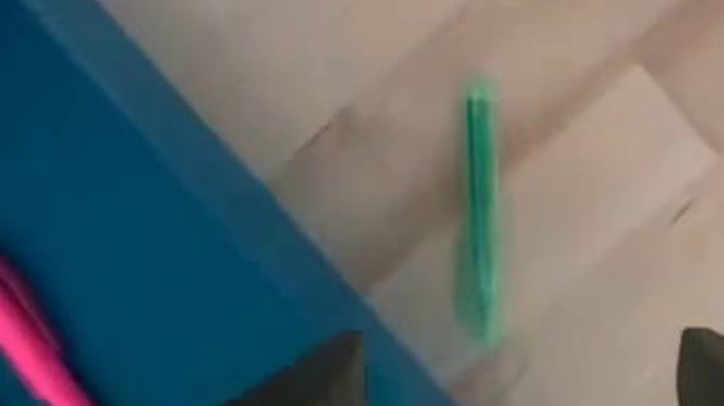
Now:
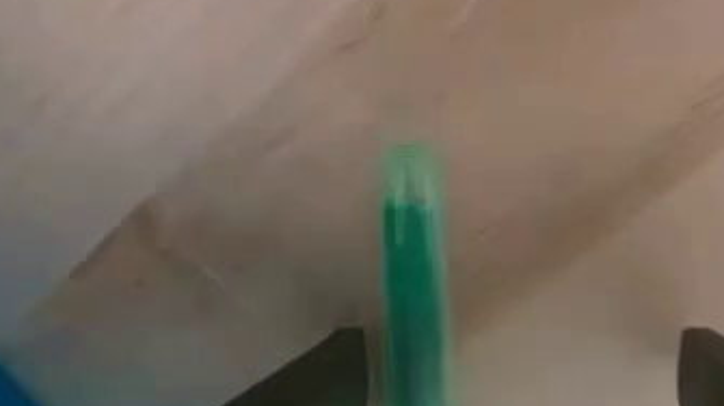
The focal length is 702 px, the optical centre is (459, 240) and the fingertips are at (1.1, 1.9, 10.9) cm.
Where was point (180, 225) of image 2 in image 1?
[366, 119]
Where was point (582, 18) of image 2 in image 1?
[556, 13]
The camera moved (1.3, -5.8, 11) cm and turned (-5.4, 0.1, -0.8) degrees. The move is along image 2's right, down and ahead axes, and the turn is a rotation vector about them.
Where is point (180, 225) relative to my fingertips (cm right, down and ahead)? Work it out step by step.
Match in image 1: (366, 119)
Lens distortion: small
With the camera's turn undone = (366, 119) rotated by (5.4, -0.1, 0.8) degrees = (365, 48)
Parallax in x = 365 - 180 = 185 px
Pixels from centre = 365 - 459 = -94 px
Depth = (focal length * move right - pixels from centre * move ahead) / parallax = (702 * 1.3 - (-94) * 11) / 185 = (912.6 - (-1034)) / 185 = 1946.6 / 185 = 10.5 cm
Right of the camera = (x - centre x) * depth / focal length = (180 - 459) * 10.5 / 702 = -4.2 cm
Down from the camera = (y - centre y) * depth / focal length = (225 - 240) * 10.5 / 702 = -0.2 cm
Offset = (right, down, depth) - fingertips = (-4.2, -0.2, 10.5) - (1.1, 1.9, 10.9) = (-5.3, -2.1, -0.4) cm
Between the fingers? no
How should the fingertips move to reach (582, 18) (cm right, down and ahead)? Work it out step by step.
Match in image 1: (556, 13)
Lens distortion: small
With the camera's turn undone = (556, 13) rotated by (5.4, -0.1, 0.8) degrees = (562, -61)
Parallax in y = -61 - 18 = -79 px
Pixels from centre = -61 - 240 = -301 px
Depth = (focal length * move down - pixels from centre * move ahead) / parallax = (702 * (-5.8) - (-301) * 11) / (-79) = (-4071.6 - (-3311)) / (-79) = -760.6 / (-79) = 9.6 cm
Right of the camera = (x - centre x) * depth / focal length = (582 - 459) * 9.6 / 702 = 1.7 cm
Down from the camera = (y - centre y) * depth / focal length = (18 - 240) * 9.6 / 702 = -3.0 cm
Offset = (right, down, depth) - fingertips = (1.7, -3.0, 9.6) - (1.1, 1.9, 10.9) = (0.6, -4.9, -1.3) cm
Between the fingers? no
